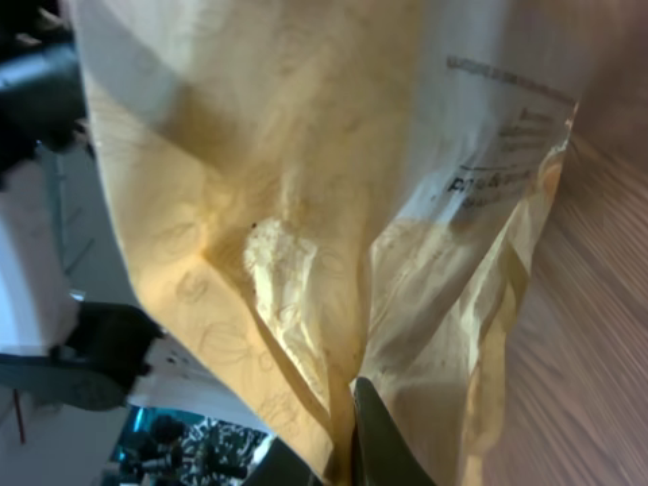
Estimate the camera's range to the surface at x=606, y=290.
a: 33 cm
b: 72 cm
a
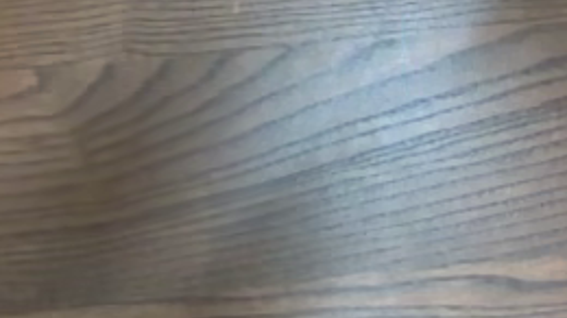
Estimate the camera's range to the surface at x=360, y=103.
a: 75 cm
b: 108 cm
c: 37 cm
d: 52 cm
c
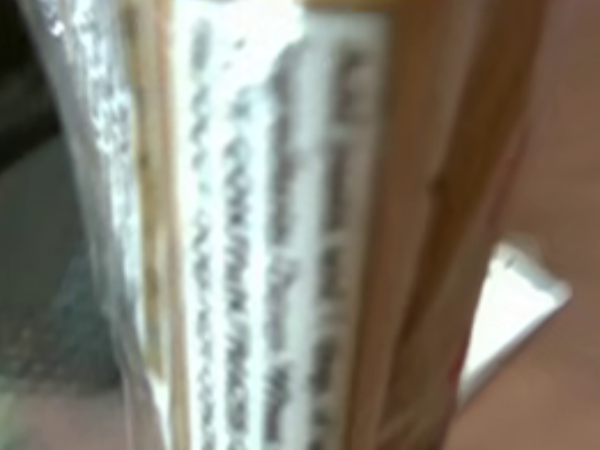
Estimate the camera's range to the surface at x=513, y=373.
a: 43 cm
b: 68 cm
a
